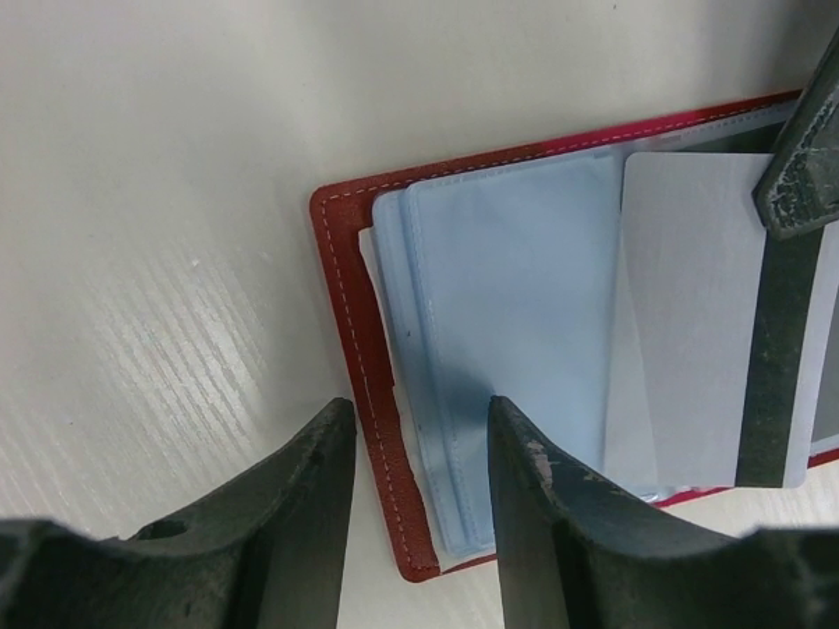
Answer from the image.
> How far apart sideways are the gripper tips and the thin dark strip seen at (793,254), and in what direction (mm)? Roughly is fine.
93 millimetres right
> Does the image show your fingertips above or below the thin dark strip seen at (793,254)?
below
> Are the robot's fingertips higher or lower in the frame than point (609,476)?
higher
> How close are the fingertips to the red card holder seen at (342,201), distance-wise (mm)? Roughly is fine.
about 54 millimetres
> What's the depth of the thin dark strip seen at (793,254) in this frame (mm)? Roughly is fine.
about 148 millimetres
